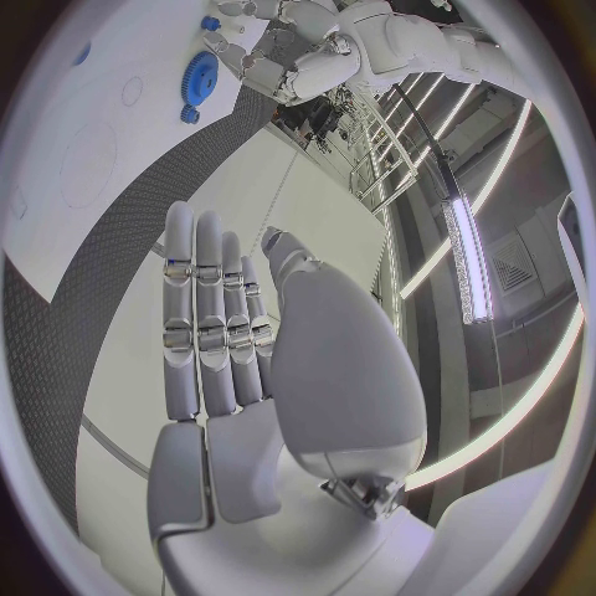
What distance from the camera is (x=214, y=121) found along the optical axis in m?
0.215

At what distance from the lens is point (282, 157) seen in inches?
35.58

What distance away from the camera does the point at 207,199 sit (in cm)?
80.2

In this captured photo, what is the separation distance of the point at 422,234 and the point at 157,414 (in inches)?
123.61

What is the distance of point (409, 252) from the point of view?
2.062 meters

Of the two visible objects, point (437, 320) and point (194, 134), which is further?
point (437, 320)

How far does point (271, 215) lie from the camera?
0.928 metres

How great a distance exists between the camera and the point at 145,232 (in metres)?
0.196

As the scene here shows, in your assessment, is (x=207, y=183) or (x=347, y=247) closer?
(x=207, y=183)

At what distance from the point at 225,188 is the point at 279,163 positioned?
35.5cm

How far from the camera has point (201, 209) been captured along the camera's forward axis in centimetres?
79.5

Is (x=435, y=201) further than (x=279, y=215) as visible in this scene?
Yes

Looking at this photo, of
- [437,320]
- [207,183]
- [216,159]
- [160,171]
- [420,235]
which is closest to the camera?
[160,171]

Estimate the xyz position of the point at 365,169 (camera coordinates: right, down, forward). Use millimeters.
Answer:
(1304, -1827, 2476)

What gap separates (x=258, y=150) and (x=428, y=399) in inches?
97.41

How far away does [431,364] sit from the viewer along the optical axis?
1501 millimetres

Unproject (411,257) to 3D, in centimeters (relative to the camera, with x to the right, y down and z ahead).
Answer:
(170.7, -45.8, 201.3)

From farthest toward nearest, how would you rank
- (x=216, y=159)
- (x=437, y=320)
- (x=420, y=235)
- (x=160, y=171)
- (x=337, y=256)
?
(x=420, y=235) > (x=437, y=320) > (x=337, y=256) > (x=216, y=159) > (x=160, y=171)

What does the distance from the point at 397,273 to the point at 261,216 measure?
1.881m

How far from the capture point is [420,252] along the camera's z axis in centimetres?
190.3

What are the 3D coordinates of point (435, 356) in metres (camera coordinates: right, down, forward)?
(1.664, 0.554, 1.484)

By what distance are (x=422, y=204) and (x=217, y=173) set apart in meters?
2.748

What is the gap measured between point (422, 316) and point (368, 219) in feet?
4.651
